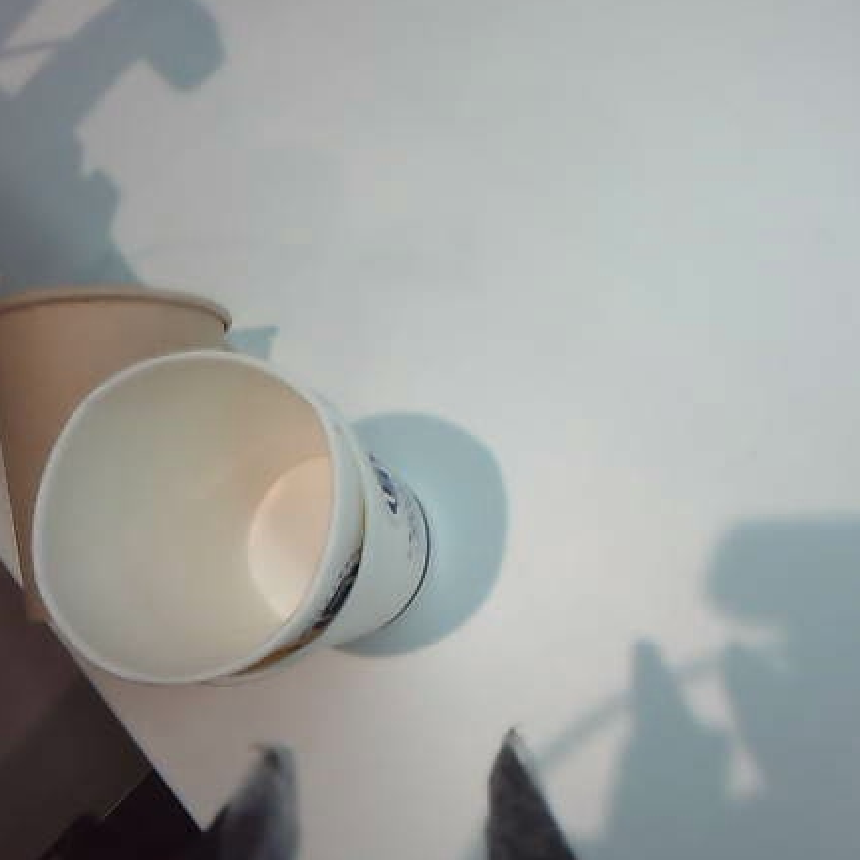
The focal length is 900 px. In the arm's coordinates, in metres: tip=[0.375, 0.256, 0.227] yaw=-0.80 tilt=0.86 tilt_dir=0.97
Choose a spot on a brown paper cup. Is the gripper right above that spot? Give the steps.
Brown paper cup: at (62, 338)
Where the gripper would land: (594, 698)
Gap right in the image: about -0.144 m
Gap up in the image: about 0.096 m
Image right, in the arm's axes = (cos(yaw), sin(yaw)) = (cos(-0.80), sin(-0.80)) = (0.697, -0.717)
Image up, in the arm's axes = (-sin(yaw), cos(yaw)) = (0.717, 0.697)
Move = gap right * image right + gap up * image up = -0.144 * (0.697, -0.717) + 0.096 * (0.717, 0.697) = (-0.032, 0.170) m
Target = tip + move = (0.375, 0.256) + (-0.032, 0.170) = (0.343, 0.426) m
Length of the move = sqrt((-0.032)^2 + 0.170^2) = 0.173 m
Lined up (within 0.02 m)? 0.173 >= 0.02, so no
